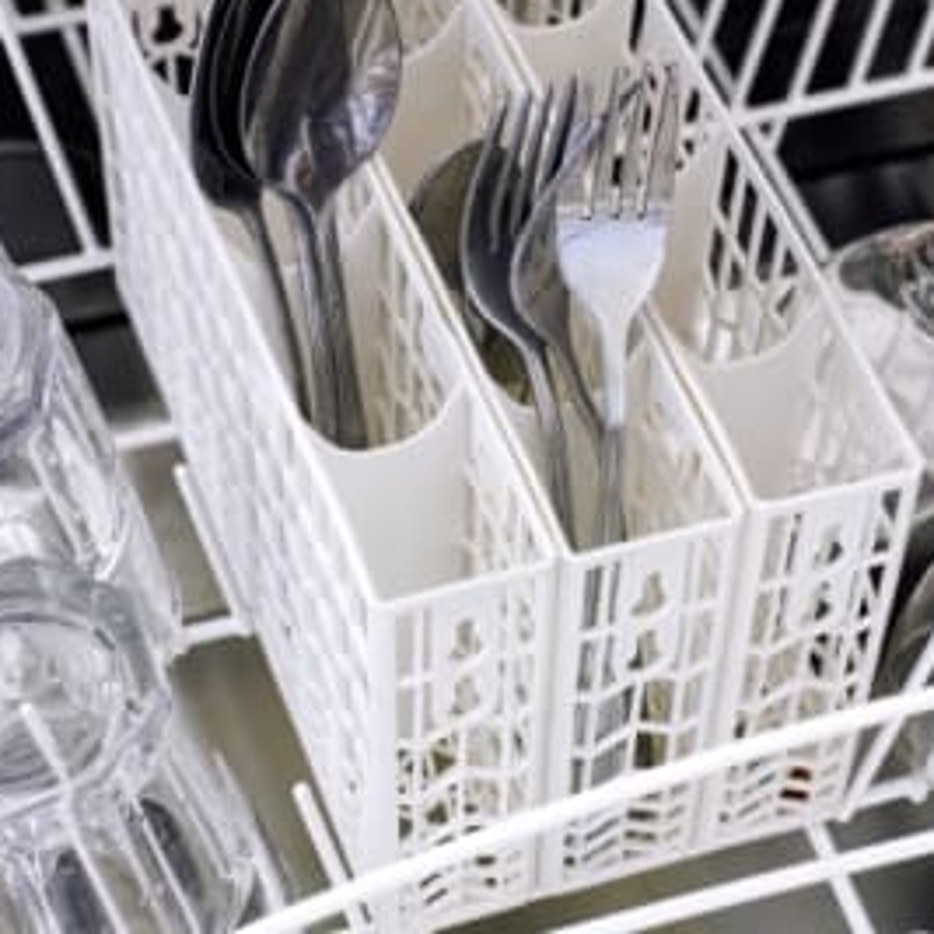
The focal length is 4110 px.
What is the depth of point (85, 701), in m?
0.873
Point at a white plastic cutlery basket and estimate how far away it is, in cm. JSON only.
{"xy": [694, 435], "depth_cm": 90.0}
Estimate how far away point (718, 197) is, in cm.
97.8
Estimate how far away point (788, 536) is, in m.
0.893
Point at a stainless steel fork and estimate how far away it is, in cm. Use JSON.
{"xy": [620, 250], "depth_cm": 90.2}
